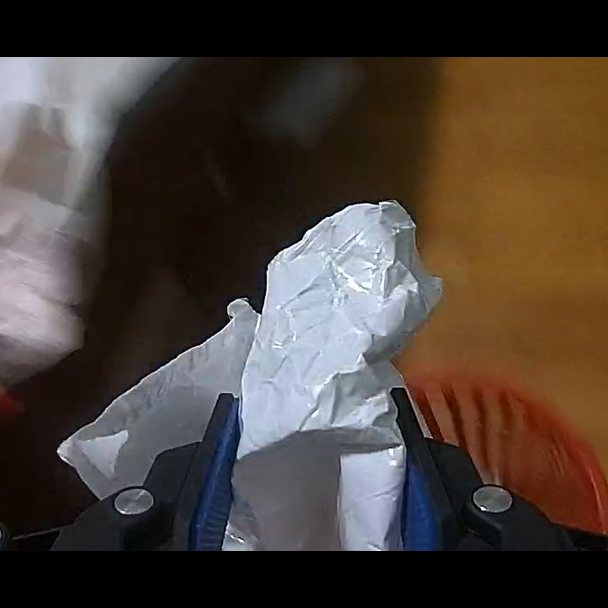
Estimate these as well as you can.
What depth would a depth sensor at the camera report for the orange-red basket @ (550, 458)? about 0.360 metres
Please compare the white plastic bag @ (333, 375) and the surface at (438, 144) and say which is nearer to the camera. the white plastic bag @ (333, 375)
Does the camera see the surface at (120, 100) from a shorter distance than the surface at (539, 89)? yes
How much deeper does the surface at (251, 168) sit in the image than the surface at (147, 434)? about 0.874 metres
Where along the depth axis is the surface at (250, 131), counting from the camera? about 1.083 metres
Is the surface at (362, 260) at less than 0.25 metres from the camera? yes
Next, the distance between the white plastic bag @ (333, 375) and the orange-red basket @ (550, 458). about 0.333 metres
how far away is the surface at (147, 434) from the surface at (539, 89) about 0.958 metres
